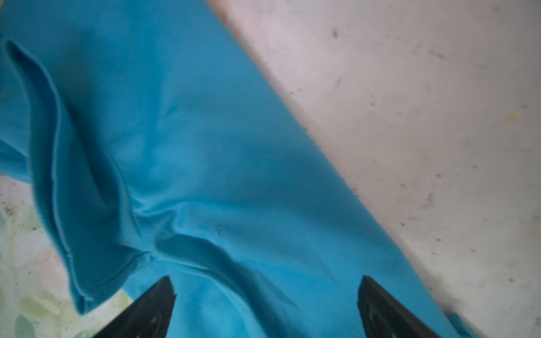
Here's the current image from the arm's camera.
(1) To point directly at the blue tee near (205, 146), which way does the arm need to shift in the wrist camera view, upward or downward?
Solution: up
(2) 2 inches forward along the gripper axis — would that still leave it short of the blue tee near (205, 146)? Answer yes or no.
Solution: Yes.
(3) Is the gripper currently to the right of the blue tee near (205, 146), so that it must move left? Answer yes or no.
Solution: Yes.
